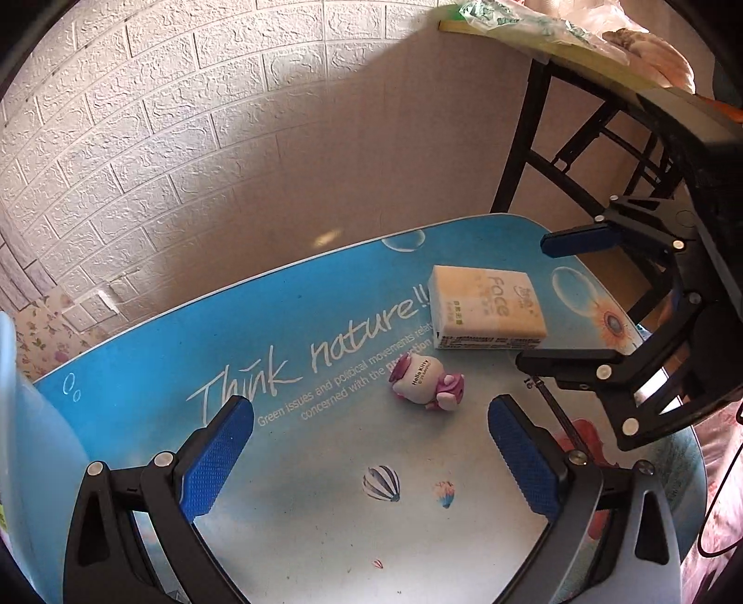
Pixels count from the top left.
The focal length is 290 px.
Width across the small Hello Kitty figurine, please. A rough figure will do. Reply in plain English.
The estimated width of the small Hello Kitty figurine is 2 centimetres.
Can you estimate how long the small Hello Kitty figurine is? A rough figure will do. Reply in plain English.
Along its longest axis, the small Hello Kitty figurine measures 3 centimetres.
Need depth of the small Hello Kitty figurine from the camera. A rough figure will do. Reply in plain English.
The range from the camera to the small Hello Kitty figurine is 12 centimetres.
